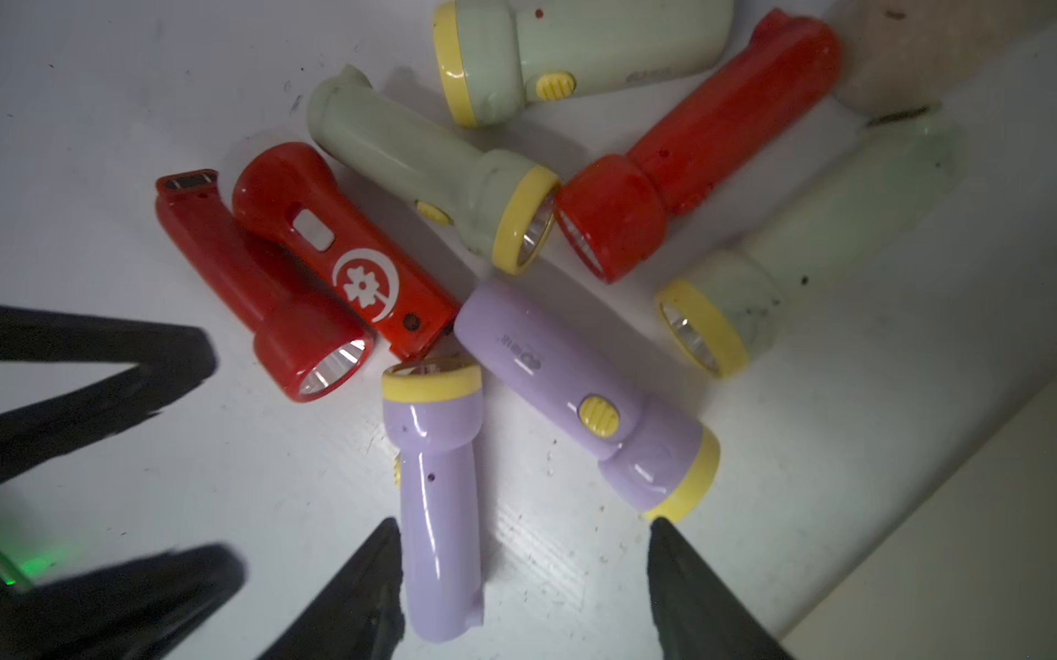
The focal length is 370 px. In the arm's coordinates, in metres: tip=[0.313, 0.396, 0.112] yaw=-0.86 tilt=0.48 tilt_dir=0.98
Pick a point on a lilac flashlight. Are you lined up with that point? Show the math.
Lilac flashlight: pixel (655, 450)
Going straight down, the gripper lands at: (552, 430)
Error right in the picture ≈ 0.042 m
Error up in the picture ≈ 0.006 m, after correcting for the viewing angle (in raw pixels, the point is below the landing spot)
Picture right, in the arm's axes = (cos(yaw), sin(yaw)) = (cos(-0.86), sin(-0.86)) = (0.652, -0.758)
Picture up, in the arm's axes = (-sin(yaw), cos(yaw)) = (0.758, 0.652)
Move = error right * picture right + error up * picture up = 0.042 * (0.652, -0.758) + 0.006 * (0.758, 0.652) = (0.032, -0.028) m
Goal = tip + move = (0.313, 0.396) + (0.032, -0.028) = (0.345, 0.368) m
Distance to move = sqrt(0.032^2 + (-0.028)^2) = 0.043 m
Lined up (within 0.02 m)? 0.043 >= 0.02, so no
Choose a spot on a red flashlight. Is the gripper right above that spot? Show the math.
Red flashlight: pixel (618, 204)
Going straight down, the gripper lands at: (552, 430)
Error right in the picture ≈ 0.027 m
Error up in the picture ≈ 0.094 m
Picture right, in the arm's axes = (cos(yaw), sin(yaw)) = (cos(-0.86), sin(-0.86)) = (0.652, -0.758)
Picture up, in the arm's axes = (-sin(yaw), cos(yaw)) = (0.758, 0.652)
Move = error right * picture right + error up * picture up = 0.027 * (0.652, -0.758) + 0.094 * (0.758, 0.652) = (0.089, 0.041) m
Goal = tip + move = (0.313, 0.396) + (0.089, 0.041) = (0.402, 0.437) m
Distance to move = sqrt(0.089^2 + 0.041^2) = 0.098 m
Lined up (within 0.02 m)? 0.098 >= 0.02, so no
